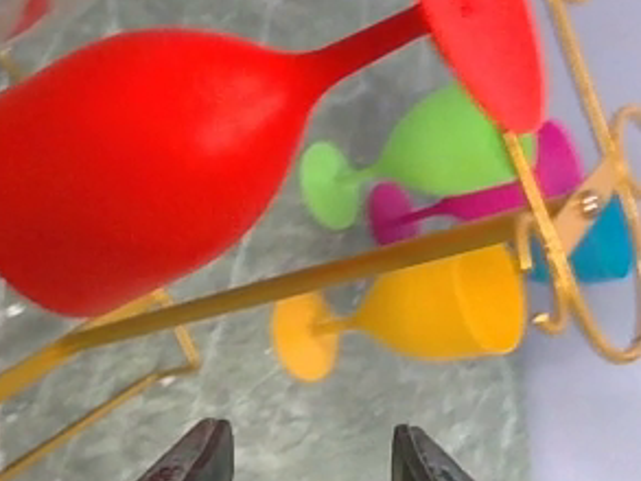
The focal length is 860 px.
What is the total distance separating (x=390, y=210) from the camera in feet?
2.508

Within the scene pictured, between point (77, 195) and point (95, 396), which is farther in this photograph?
point (95, 396)

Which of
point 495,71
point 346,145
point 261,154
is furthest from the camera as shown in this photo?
point 346,145

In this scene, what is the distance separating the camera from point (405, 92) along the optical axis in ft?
2.776

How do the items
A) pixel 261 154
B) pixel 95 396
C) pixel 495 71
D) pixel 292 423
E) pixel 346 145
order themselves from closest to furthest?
pixel 495 71 < pixel 261 154 < pixel 95 396 < pixel 292 423 < pixel 346 145

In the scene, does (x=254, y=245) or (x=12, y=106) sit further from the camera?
(x=254, y=245)

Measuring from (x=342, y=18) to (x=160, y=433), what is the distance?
16.89 inches

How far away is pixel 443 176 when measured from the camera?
2.043ft

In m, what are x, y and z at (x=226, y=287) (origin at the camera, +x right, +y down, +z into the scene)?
(-0.066, 0.034, 0.606)

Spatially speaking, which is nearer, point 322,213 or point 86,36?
point 86,36

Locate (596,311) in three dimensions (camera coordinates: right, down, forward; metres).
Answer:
(0.296, 0.077, 0.914)

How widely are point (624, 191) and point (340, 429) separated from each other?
40.1cm

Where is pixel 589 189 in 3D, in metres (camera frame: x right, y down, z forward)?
(0.086, -0.016, 0.277)

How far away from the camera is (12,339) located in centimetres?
47.2

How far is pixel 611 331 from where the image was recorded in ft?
2.944

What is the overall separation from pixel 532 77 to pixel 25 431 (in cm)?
34.9

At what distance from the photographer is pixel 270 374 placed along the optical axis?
61.7 cm

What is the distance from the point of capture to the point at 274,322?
2.074 feet

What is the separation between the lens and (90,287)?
0.275m

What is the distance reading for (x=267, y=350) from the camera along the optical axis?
621 millimetres

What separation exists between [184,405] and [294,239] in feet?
0.576

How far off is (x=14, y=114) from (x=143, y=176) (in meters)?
0.049

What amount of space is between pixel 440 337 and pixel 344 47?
333 mm
